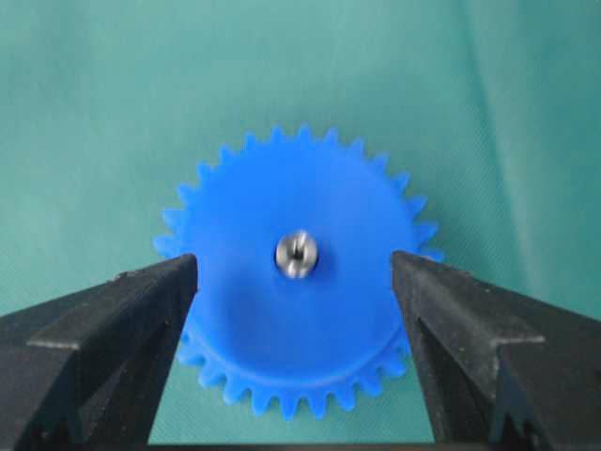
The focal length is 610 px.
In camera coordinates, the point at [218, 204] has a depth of 181mm.
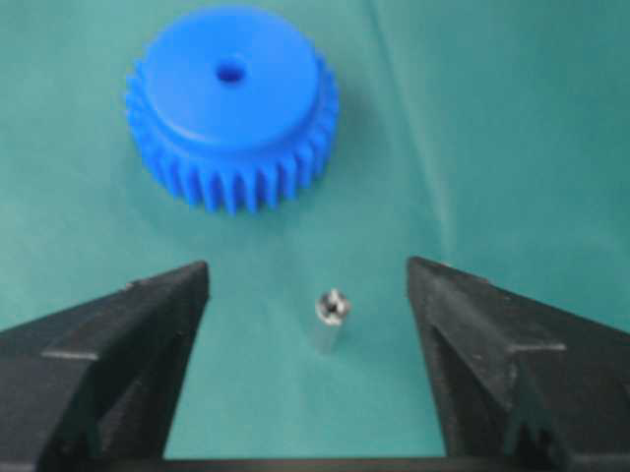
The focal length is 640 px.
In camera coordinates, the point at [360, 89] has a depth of 317mm.
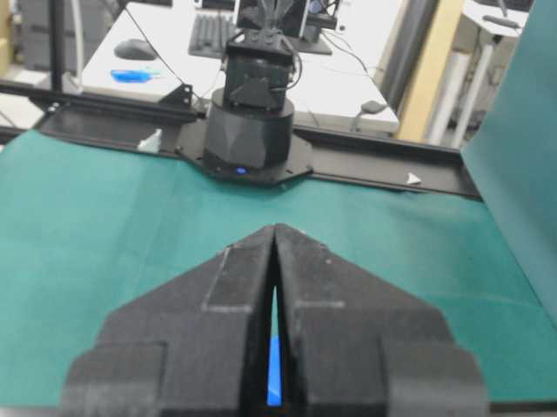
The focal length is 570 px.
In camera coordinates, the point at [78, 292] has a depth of 529mm.
